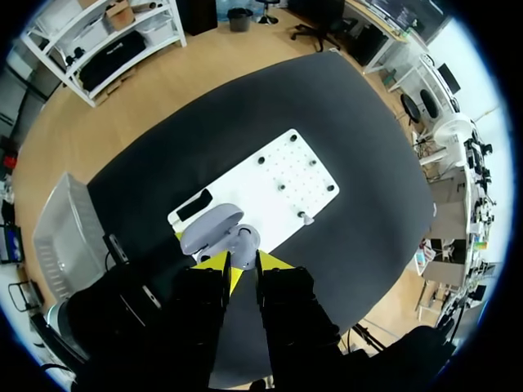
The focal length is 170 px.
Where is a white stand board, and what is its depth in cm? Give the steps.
Pixel: (251, 185)
Edges: (230, 171), (281, 243)
Apparent size = sqrt((281 - 230)^2 + (243 - 171)^2) = 88 px
Real size: about 15.7 cm
Depth = focal length * real size / apparent size = 170 * 15.7 / 88 = 30.3 cm
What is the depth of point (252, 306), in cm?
27.8
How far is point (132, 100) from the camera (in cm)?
109.8
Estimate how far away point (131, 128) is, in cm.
106.5
